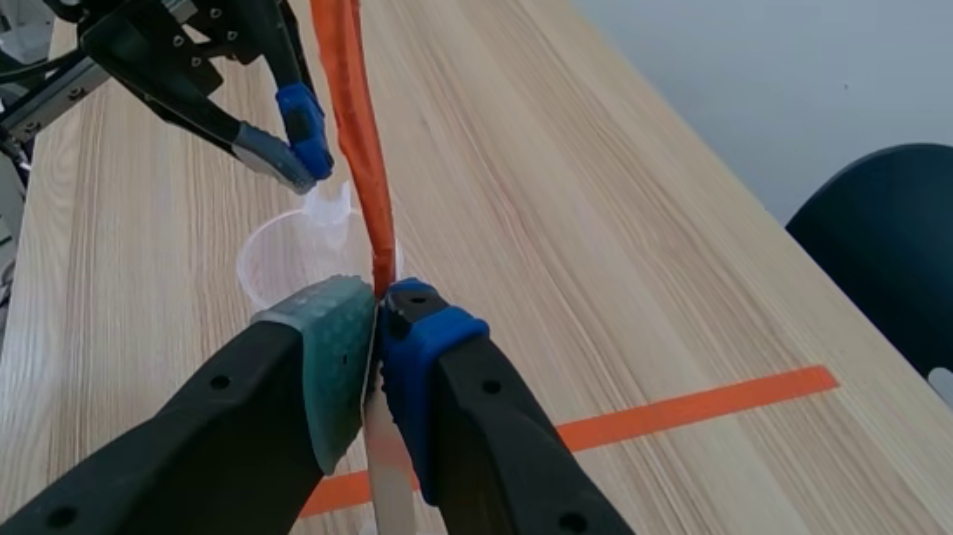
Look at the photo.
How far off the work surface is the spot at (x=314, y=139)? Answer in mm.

229 millimetres

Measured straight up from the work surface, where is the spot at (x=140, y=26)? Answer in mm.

254 millimetres

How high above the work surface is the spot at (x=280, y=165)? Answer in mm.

224 millimetres

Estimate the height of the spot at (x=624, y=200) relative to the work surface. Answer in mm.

0 millimetres

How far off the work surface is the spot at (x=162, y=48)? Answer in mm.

246 millimetres

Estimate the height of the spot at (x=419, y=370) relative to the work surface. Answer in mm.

285 millimetres

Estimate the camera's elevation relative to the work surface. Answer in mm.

366 millimetres

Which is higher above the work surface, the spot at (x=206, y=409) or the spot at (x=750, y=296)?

the spot at (x=206, y=409)

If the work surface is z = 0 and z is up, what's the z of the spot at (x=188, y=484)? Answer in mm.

297 millimetres

